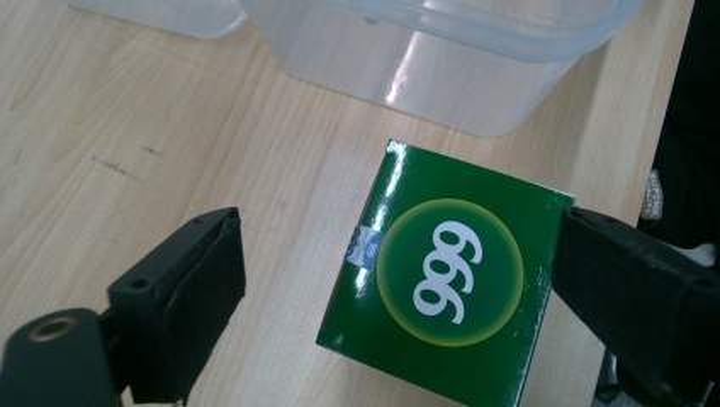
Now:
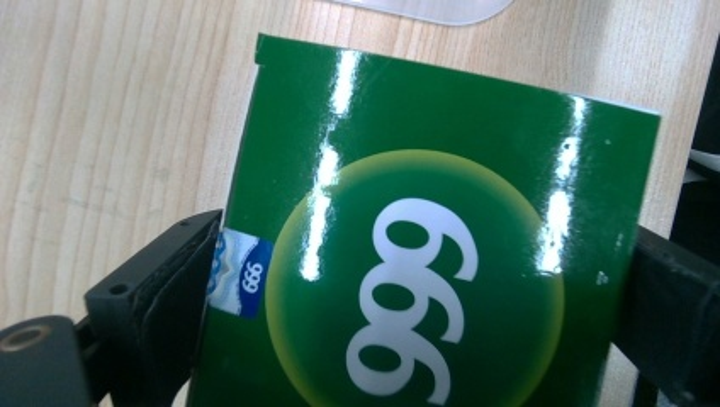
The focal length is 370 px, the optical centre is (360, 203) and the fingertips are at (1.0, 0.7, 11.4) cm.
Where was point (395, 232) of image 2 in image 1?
[443, 236]
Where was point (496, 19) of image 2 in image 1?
[509, 135]
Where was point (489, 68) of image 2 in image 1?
[503, 164]
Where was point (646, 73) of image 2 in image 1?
[605, 179]
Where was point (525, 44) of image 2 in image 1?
[527, 153]
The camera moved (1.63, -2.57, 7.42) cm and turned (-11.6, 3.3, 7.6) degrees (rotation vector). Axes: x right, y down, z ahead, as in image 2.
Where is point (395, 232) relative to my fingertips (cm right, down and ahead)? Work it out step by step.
In image 1: (443, 236)
Lens distortion: small
Corrected for the turn = (443, 236) rotated by (11.6, -3.3, -7.6) degrees = (420, 151)
Shift in y = 151 - 232 = -81 px
Pixels from centre = 151 - 203 = -52 px
Depth = (focal length * move down - pixels from centre * move ahead) / shift = (370 * (-2.57) - (-52) * 7.42) / (-81) = (-950.9 - (-385.84)) / (-81) = -565.06 / (-81) = 7.0 cm
Right of the camera = (x - centre x) * depth / focal length = (395 - 360) * 7.0 / 370 = 0.7 cm
Down from the camera = (y - centre y) * depth / focal length = (232 - 203) * 7.0 / 370 = 0.5 cm
From the fingertips = (right, down, depth) - fingertips = (0.7, 0.5, 7.0) - (1.0, 0.7, 11.4) = (-0.3, -0.2, -4.4) cm
Is that point where the fingertips would close? maybe
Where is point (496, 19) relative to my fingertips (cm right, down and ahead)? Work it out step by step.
In image 1: (509, 135)
Lens distortion: small
Corrected for the turn = (509, 135) rotated by (11.6, -3.3, -7.6) degrees = (478, 37)
Shift in x = 478 - 496 = -18 px
Pixels from centre = 478 - 360 = 118 px
Depth = (focal length * move right - pixels from centre * move ahead) / shift = (370 * 1.63 - 118 * 7.42) / (-18) = (603.1 - 875.56) / (-18) = -272.46 / (-18) = 15.1 cm
Right of the camera ~ 5.7 cm
Down from the camera ~ -7.6 cm
From the fingertips = (right, down, depth) - fingertips = (5.7, -7.6, 15.1) - (1.0, 0.7, 11.4) = (4.7, -8.3, 3.7) cm
Is that point where the fingertips would close? no
